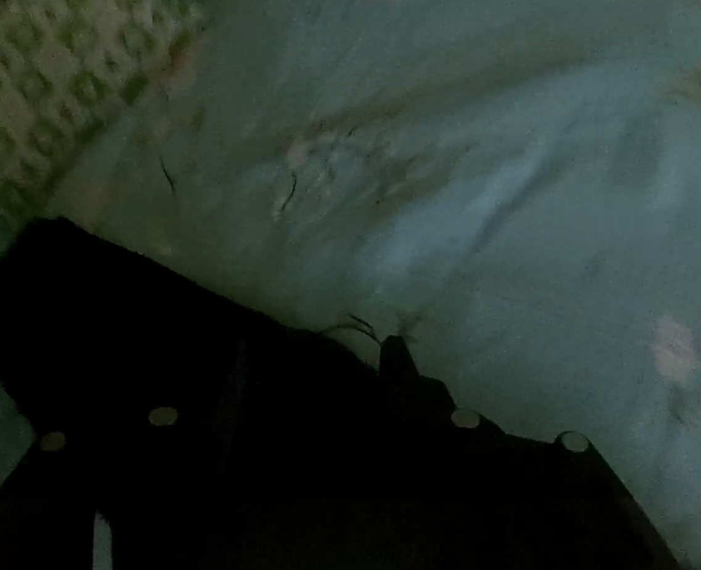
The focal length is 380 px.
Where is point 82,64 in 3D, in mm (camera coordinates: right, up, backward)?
(-243, 198, -241)

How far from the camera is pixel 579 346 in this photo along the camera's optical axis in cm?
13.8

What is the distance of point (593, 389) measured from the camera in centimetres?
13.1

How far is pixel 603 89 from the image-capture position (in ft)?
0.497

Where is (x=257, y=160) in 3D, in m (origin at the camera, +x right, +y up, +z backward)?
(-0.055, 0.074, -0.215)

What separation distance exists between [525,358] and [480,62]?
0.159 metres

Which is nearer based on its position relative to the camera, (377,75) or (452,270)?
(452,270)

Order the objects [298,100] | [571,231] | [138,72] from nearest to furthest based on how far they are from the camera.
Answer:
1. [571,231]
2. [298,100]
3. [138,72]

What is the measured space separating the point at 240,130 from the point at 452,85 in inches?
5.45

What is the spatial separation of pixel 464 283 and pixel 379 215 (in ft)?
0.176

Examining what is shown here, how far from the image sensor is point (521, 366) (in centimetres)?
14.5

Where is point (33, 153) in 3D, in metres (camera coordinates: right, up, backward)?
(-0.294, 0.117, -0.247)

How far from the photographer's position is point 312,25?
233 millimetres

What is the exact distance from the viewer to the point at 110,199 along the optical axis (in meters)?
0.245

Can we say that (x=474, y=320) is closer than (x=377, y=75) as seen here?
Yes

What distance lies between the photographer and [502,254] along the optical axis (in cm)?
16.0

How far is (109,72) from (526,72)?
345 mm

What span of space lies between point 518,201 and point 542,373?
0.254ft

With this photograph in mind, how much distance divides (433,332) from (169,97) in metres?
0.281

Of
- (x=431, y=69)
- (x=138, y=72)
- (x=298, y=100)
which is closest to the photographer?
(x=431, y=69)

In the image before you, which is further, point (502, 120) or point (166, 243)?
point (166, 243)

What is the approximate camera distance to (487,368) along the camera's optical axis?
15.0cm

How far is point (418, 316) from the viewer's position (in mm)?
167
